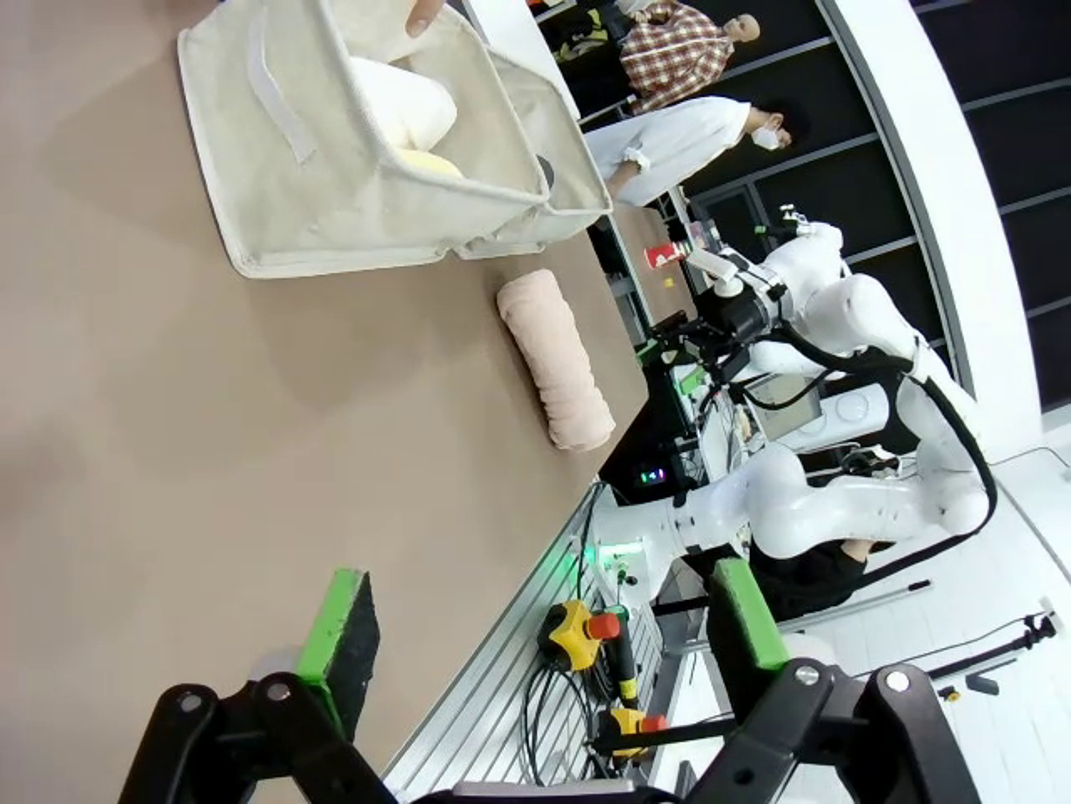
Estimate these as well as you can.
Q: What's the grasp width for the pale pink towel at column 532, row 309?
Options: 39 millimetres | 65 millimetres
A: 65 millimetres
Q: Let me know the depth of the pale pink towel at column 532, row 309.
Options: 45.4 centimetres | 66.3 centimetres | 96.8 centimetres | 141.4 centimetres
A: 66.3 centimetres
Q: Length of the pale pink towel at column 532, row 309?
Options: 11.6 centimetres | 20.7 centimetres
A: 20.7 centimetres
